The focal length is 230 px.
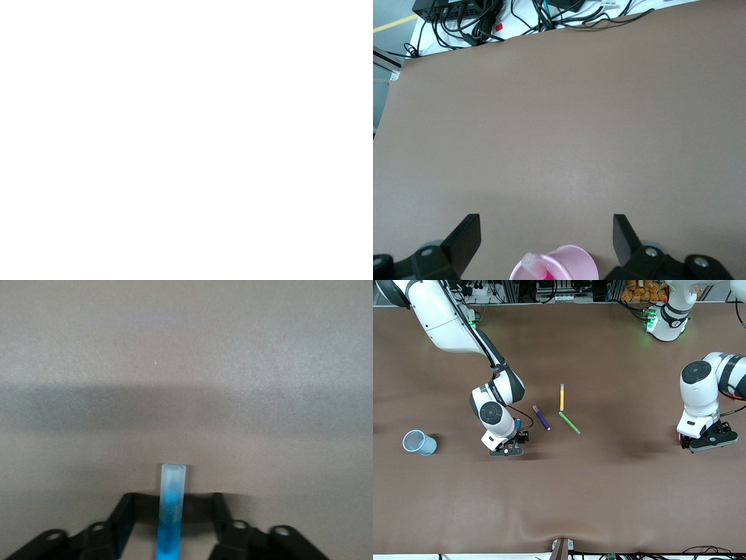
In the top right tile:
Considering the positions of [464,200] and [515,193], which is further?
[464,200]

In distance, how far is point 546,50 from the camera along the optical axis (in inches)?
18.21

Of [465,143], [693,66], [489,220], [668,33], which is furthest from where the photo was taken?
[465,143]

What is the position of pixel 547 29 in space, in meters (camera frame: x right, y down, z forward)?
(-0.028, -0.240, 0.478)

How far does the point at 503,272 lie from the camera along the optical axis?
0.380 m

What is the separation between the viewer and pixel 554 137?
1.325 feet

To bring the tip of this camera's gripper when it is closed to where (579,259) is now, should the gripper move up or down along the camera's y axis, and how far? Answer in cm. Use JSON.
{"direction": "down", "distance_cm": 9.2}

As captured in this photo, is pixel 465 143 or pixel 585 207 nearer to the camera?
pixel 585 207

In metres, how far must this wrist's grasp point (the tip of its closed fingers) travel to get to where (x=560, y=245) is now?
0.213

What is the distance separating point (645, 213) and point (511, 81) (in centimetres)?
36.1

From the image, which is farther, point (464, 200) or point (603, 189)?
point (464, 200)

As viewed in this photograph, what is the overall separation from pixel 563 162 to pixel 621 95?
0.481 feet

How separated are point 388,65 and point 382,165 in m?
0.293

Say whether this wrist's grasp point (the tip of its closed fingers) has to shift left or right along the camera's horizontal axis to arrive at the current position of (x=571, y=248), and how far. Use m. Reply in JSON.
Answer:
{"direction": "right", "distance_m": 0.024}

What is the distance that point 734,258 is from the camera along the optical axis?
0.869 feet

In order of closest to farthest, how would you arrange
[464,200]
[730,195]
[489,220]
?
1. [730,195]
2. [489,220]
3. [464,200]

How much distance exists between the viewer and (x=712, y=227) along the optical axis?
280 mm

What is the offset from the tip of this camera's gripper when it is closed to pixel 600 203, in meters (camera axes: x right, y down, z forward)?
(0.070, 0.031, 0.179)

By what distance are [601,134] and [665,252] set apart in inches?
7.44

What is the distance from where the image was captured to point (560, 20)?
0.471 metres

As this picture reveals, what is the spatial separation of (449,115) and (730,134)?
0.548 meters

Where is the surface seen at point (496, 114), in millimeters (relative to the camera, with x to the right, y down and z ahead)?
(-137, -59, 475)

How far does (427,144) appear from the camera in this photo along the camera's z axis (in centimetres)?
54.1

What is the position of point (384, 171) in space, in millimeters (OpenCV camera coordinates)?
(-464, 76, 585)

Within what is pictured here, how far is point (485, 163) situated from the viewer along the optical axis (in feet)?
1.489

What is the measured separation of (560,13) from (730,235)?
480 mm

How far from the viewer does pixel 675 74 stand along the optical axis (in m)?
0.344
